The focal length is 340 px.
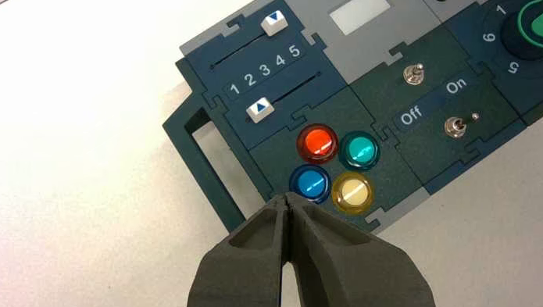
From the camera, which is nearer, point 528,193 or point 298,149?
point 298,149

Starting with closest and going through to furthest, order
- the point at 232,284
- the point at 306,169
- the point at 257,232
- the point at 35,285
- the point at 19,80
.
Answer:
the point at 232,284 → the point at 257,232 → the point at 306,169 → the point at 35,285 → the point at 19,80

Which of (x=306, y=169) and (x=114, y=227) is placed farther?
(x=114, y=227)

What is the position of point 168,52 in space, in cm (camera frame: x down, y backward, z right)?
(-11.5, -38.0, -11.7)

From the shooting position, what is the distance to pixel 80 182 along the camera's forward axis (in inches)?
14.10

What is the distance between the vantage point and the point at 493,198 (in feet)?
1.16

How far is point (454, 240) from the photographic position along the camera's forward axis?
34.7 cm

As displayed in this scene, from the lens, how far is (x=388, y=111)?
27.9 centimetres

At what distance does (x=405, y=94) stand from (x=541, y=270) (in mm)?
239

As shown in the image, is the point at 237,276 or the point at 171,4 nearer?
the point at 237,276

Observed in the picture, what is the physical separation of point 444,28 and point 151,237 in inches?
13.45

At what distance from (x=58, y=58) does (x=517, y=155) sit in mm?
516

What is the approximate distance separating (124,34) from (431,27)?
32.1cm

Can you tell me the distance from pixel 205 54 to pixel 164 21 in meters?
0.14

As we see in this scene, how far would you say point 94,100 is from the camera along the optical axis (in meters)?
0.37

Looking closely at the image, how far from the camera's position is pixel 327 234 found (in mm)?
97

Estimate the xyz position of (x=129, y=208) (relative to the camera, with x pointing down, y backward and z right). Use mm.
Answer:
(59, -355, -151)

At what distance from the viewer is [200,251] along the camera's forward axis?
34.9cm

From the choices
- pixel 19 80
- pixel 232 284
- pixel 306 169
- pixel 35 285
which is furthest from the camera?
pixel 19 80

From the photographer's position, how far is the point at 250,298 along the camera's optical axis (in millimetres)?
70

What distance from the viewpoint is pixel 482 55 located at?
0.29 metres

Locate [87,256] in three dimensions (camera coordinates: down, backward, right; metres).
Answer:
(0.108, -0.347, -0.192)

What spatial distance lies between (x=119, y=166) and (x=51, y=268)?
12.4 cm
